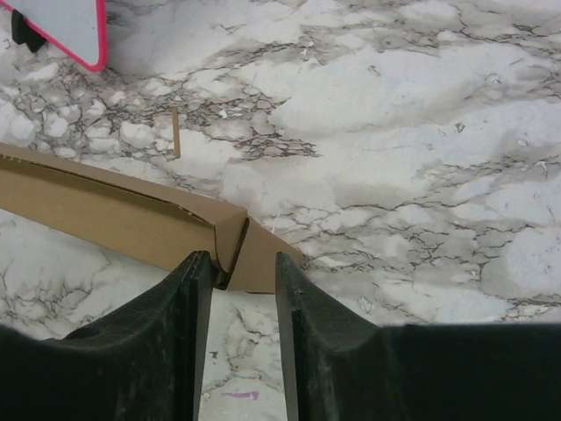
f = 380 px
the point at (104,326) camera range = 7.5 centimetres.
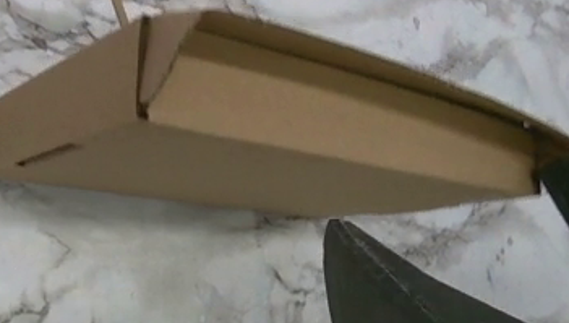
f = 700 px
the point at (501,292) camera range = 50.4 centimetres.
